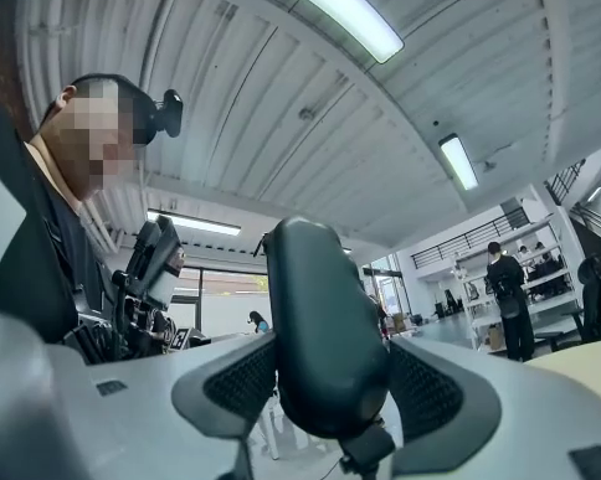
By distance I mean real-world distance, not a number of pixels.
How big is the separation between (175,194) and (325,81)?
1.89 metres

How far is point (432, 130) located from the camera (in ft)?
4.91

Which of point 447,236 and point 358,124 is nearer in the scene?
point 358,124

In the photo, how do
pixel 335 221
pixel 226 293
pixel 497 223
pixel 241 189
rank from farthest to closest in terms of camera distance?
pixel 497 223 → pixel 226 293 → pixel 335 221 → pixel 241 189

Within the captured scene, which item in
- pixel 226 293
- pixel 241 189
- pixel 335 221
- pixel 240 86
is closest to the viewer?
pixel 240 86

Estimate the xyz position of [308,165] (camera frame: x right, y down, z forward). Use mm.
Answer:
(74, -818, 1981)

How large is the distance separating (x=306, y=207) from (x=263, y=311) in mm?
2691

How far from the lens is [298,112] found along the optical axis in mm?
1429

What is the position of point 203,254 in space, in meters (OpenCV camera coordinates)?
(-1.929, 0.284, 3.570)

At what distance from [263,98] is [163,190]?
144.2cm

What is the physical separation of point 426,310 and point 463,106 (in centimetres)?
670.2

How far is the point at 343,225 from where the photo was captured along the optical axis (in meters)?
3.21

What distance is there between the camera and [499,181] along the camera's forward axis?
6.802ft

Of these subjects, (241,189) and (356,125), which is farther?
(241,189)

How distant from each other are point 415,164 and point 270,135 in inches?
67.39

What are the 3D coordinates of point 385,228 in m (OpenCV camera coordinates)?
(1.684, -0.230, 3.462)

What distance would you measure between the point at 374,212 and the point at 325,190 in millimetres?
1058

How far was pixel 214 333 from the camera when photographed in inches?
134.34

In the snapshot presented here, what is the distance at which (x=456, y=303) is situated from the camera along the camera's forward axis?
5407 millimetres

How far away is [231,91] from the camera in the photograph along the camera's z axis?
1.22m

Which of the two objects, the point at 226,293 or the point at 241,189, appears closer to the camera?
the point at 241,189

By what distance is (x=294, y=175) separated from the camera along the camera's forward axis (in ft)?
6.93

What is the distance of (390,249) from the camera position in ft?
13.62
